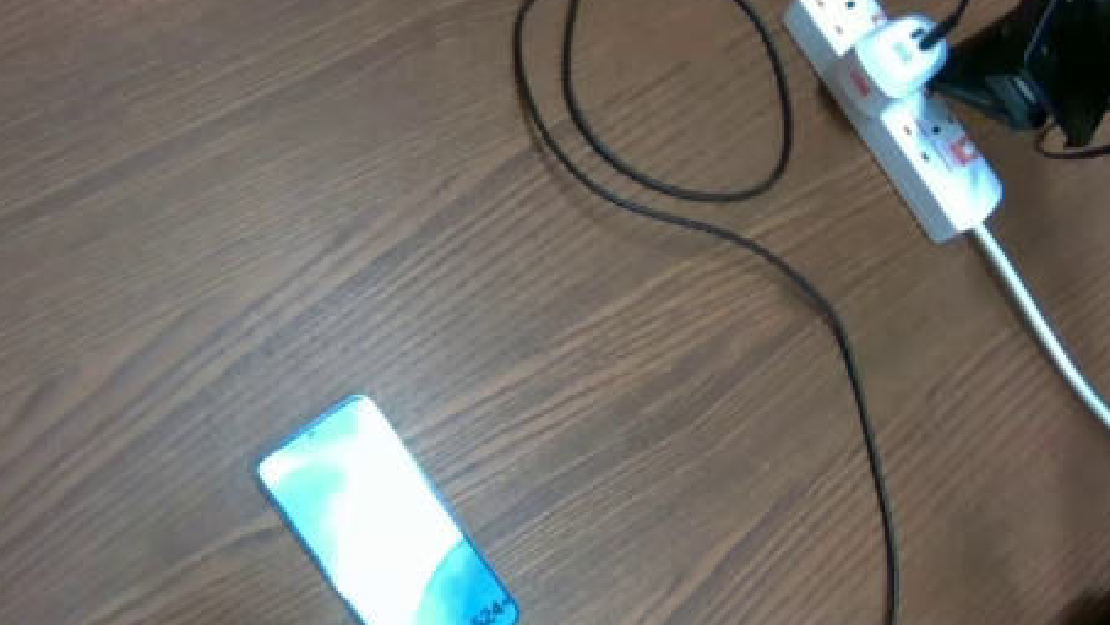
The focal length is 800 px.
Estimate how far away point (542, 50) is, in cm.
52.6
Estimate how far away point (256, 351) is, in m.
0.449
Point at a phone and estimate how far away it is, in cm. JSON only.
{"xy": [344, 481], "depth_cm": 44.3}
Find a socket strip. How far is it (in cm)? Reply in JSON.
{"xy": [920, 143], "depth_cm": 55.9}
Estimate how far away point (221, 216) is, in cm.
45.7
